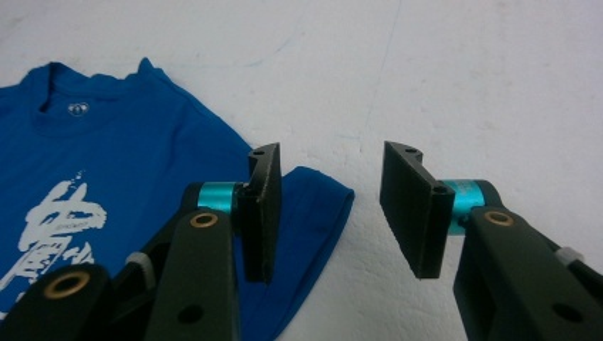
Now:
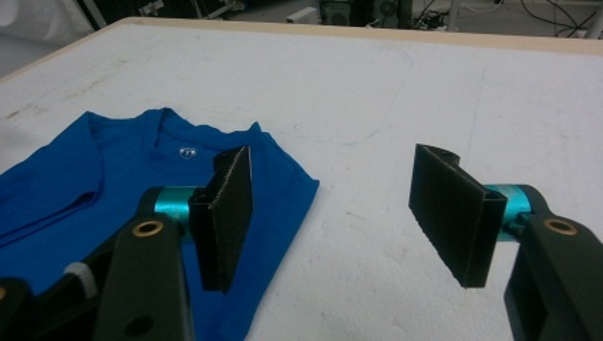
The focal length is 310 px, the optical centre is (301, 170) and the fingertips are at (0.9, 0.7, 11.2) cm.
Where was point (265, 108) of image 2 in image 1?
[166, 43]
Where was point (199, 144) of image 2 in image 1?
[91, 97]
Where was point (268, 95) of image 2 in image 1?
[170, 27]
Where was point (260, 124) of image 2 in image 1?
[152, 60]
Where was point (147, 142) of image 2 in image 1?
[34, 107]
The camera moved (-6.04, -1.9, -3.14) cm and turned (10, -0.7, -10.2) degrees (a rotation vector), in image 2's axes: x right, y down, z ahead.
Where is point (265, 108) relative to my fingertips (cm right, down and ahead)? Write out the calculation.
In image 1: (166, 43)
Lens distortion: small
With the camera's turn undone = (166, 43) rotated by (-10, 0.7, 10.2) degrees = (197, 83)
Shift in x = 197 − 265 = -68 px
Pixels from centre = 197 − 301 = -104 px
Depth = (focal length × move right − pixels from centre × move ahead) ÷ shift = (310 × (-6.04) − (-104) × (-3.14)) ÷ (-68) = (-1872.4 − 326.56) ÷ (-68) = -2198.96 ÷ (-68) = 32.3 cm
Right of the camera = (x − centre x) × depth ÷ focal length = (265 − 301) × 32.3 ÷ 310 = -3.8 cm
Down from the camera = (y − centre y) × depth ÷ focal length = (108 − 170) × 32.3 ÷ 310 = -6.5 cm
From the fingertips = (right, down, depth) − fingertips = (-3.8, -6.5, 32.3) − (0.9, 0.7, 11.2) = (-4.7, -7.2, 21.1) cm
Would the fingertips close on that exact spot? no
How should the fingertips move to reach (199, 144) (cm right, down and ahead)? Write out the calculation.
In image 1: (91, 97)
Lens distortion: small
With the camera's turn undone = (91, 97) rotated by (-10, 0.7, 10.2) degrees = (114, 119)
Shift in x = 114 − 199 = -85 px
Pixels from centre = 114 − 301 = -187 px
Depth = (focal length × move right − pixels from centre × move ahead) ÷ shift = (310 × (-6.04) − (-187) × (-3.14)) ÷ (-85) = (-1872.4 − 587.18) ÷ (-85) = -2459.58 ÷ (-85) = 28.9 cm
Right of the camera = (x − centre x) × depth ÷ focal length = (199 − 301) × 28.9 ÷ 310 = -9.5 cm
Down from the camera = (y − centre y) × depth ÷ focal length = (144 − 170) × 28.9 ÷ 310 = -2.4 cm
From the fingertips = (right, down, depth) − fingertips = (-9.5, -2.4, 28.9) − (0.9, 0.7, 11.2) = (-10.4, -3.1, 17.7) cm
Would the fingertips close on that exact spot? no
